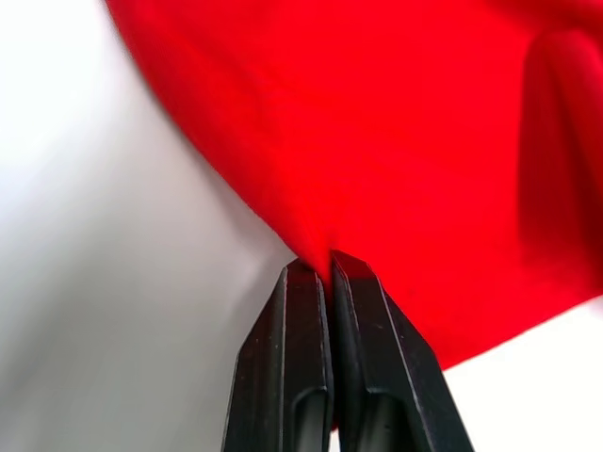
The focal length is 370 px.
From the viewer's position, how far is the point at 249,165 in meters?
0.099

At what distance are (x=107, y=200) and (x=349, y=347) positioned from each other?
0.249 feet

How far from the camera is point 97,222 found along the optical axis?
98mm

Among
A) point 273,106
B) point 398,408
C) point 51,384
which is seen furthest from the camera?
point 273,106

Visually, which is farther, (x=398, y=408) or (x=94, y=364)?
(x=94, y=364)

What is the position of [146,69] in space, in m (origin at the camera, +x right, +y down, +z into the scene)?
(-0.046, -0.047, 0.111)

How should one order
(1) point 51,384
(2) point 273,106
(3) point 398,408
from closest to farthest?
1. (3) point 398,408
2. (1) point 51,384
3. (2) point 273,106

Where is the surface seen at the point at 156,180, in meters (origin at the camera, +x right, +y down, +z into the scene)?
(-0.040, -0.012, 0.103)

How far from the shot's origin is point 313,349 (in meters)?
0.060

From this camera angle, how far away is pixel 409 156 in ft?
0.376

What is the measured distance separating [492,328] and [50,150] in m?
0.134

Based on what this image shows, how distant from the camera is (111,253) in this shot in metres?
0.096

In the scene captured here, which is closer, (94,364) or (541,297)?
(94,364)

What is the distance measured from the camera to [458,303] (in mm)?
105

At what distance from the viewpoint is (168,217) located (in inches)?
3.95

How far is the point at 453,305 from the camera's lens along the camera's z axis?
4.10 inches

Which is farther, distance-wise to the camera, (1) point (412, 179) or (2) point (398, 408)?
(1) point (412, 179)

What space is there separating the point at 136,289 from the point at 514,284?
109mm

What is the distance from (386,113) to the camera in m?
0.118

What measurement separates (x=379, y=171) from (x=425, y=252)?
2.7 cm

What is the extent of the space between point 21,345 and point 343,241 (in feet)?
0.265

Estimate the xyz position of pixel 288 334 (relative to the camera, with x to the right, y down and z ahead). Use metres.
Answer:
(-0.002, 0.019, 0.062)

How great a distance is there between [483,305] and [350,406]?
64 millimetres
